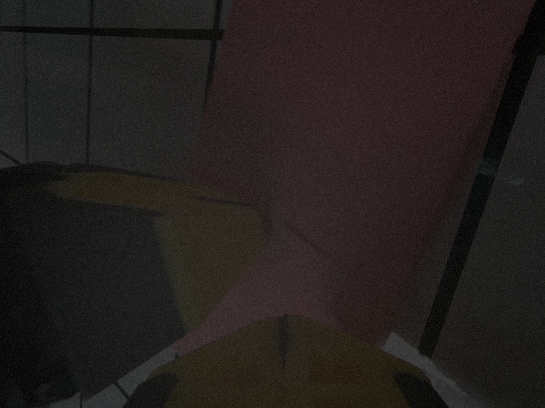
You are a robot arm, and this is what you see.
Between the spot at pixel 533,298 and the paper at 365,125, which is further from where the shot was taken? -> the paper at 365,125
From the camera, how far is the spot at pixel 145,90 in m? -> roughly 0.162 meters
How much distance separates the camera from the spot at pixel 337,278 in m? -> roughly 0.108 meters
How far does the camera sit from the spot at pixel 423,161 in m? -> roughly 0.088 meters
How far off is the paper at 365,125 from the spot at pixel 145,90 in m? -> roughly 0.110 meters
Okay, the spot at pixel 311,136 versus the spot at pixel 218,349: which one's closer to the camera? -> the spot at pixel 218,349
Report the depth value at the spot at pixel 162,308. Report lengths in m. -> roughly 0.095 meters
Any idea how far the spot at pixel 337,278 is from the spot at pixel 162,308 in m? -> roughly 0.052 meters
